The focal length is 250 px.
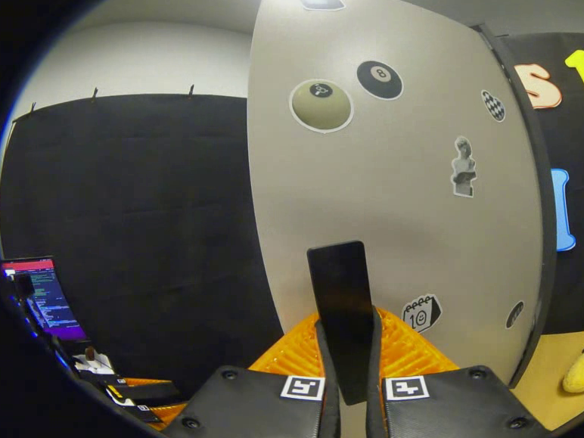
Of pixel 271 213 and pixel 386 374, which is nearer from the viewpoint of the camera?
pixel 386 374

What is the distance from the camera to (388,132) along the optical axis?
14.6 centimetres

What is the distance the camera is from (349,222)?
14.4 cm

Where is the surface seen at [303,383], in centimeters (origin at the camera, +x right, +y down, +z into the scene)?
(-0.1, 6.5, 6.7)

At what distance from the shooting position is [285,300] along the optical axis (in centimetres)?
13.3

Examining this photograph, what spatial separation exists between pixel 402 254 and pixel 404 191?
0.049 metres

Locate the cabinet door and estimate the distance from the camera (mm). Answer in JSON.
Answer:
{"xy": [390, 181], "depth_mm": 146}

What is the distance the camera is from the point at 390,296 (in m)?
0.145

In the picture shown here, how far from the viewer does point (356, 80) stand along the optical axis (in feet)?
0.478

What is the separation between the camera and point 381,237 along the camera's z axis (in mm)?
146

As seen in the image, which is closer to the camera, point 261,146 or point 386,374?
point 386,374

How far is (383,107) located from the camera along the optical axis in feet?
0.479

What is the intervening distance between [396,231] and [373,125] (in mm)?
83

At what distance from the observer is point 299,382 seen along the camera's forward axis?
0.224ft

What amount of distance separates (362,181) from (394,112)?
0.066 m

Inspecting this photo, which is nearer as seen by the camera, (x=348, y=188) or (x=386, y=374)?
(x=386, y=374)

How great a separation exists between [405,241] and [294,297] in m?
0.083

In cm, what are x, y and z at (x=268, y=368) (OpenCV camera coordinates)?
(-1.5, 7.1, 8.5)
